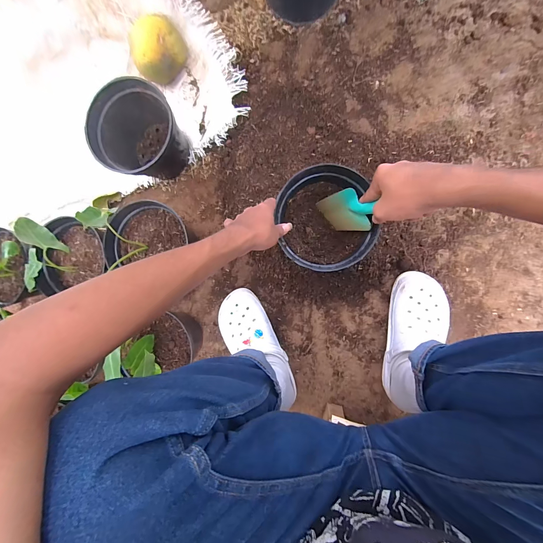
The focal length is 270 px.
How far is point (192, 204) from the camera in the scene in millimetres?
660

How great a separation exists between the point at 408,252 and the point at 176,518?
566 mm

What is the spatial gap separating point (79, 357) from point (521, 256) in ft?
2.444

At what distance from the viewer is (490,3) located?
0.560 metres

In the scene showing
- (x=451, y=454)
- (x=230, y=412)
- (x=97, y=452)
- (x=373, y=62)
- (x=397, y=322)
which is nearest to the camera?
(x=97, y=452)

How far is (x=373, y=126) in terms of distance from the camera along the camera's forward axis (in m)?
0.605

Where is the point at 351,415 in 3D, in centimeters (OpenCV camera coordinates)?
(17.8, 31.8, 60.5)

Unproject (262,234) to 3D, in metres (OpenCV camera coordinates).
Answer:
(-0.012, -0.049, 0.362)

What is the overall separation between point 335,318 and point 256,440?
1.275ft

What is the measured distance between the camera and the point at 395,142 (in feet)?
1.958

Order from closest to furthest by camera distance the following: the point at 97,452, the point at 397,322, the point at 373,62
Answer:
the point at 97,452
the point at 397,322
the point at 373,62

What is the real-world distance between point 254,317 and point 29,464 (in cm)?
45.2

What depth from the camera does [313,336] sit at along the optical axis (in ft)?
2.031

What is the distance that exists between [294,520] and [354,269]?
15.53 inches

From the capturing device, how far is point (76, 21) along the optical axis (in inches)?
22.63

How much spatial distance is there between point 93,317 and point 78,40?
2.382 ft

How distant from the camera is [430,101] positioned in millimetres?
588

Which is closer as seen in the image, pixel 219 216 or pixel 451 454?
pixel 451 454

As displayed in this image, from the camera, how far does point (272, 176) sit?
22.36 inches

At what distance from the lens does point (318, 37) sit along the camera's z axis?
60.3cm

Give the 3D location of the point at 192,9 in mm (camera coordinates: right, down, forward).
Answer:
(-169, -560, 583)

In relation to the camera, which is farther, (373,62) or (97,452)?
(373,62)

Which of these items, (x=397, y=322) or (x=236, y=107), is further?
(x=236, y=107)
